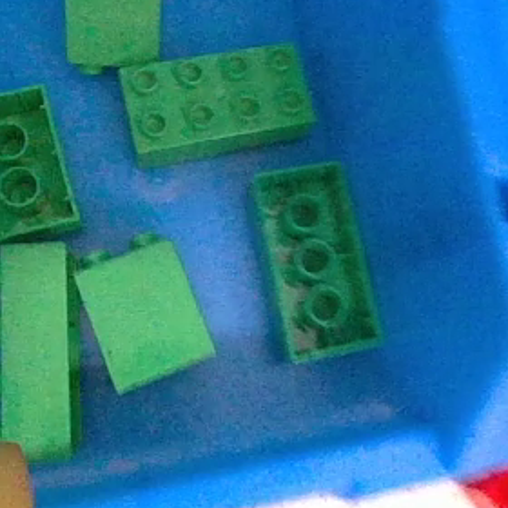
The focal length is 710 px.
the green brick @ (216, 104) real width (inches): 1.4
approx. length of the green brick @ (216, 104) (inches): 2.5
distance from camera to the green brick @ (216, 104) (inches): 9.6
